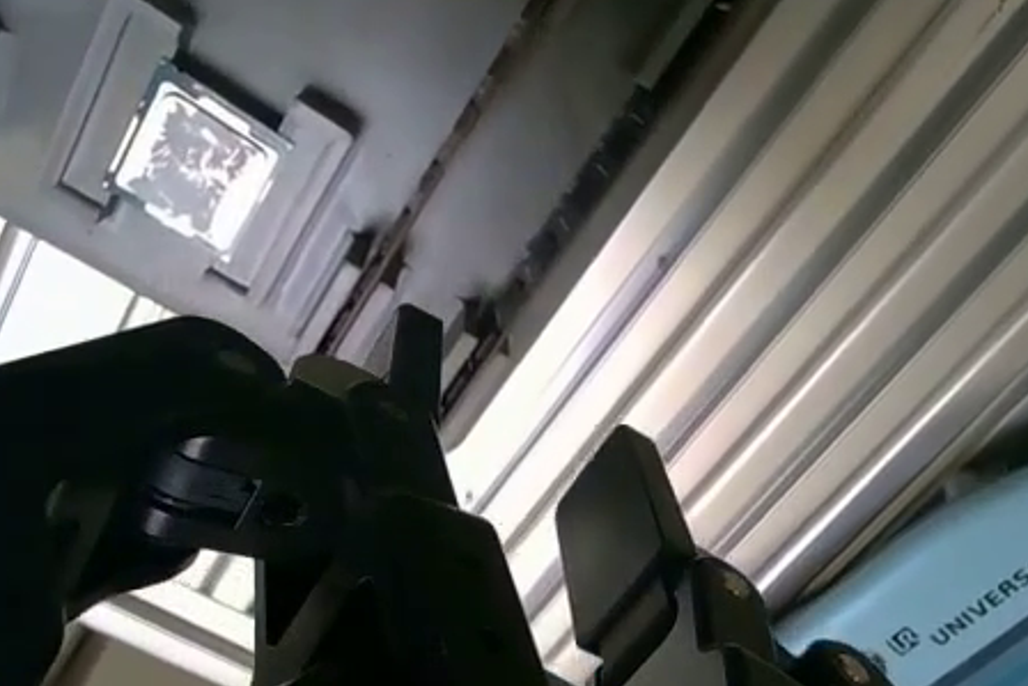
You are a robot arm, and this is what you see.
From the image, the width of the square silver processor chip @ <196, 161> is estimated at 3.5 cm.
The picture puts the square silver processor chip @ <196, 161> at a depth of 23.0 cm.
